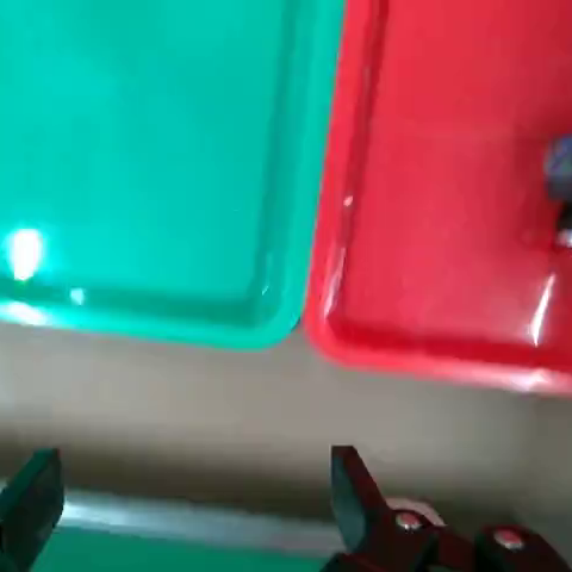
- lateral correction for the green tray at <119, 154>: left
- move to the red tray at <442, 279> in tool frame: 6 in right, 2 in up, 7 in forward
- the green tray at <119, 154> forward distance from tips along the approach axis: 7 in
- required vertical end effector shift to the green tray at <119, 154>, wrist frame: 5 in up
